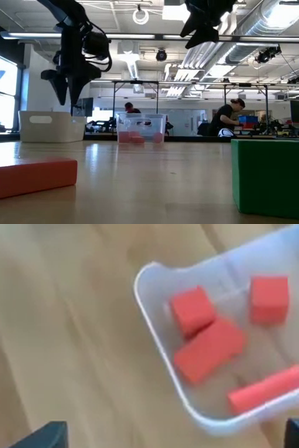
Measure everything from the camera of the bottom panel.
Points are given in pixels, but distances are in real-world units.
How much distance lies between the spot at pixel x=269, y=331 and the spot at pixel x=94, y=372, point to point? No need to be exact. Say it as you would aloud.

sixteen centimetres

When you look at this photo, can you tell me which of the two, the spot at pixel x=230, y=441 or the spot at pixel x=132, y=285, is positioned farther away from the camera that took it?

the spot at pixel x=132, y=285

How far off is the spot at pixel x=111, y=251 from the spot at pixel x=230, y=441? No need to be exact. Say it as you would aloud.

twenty-three centimetres

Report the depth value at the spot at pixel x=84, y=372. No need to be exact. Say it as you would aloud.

forty-two centimetres

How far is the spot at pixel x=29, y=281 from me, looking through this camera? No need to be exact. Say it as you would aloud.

forty-seven centimetres

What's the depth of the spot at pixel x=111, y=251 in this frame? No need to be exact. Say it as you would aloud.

forty-seven centimetres

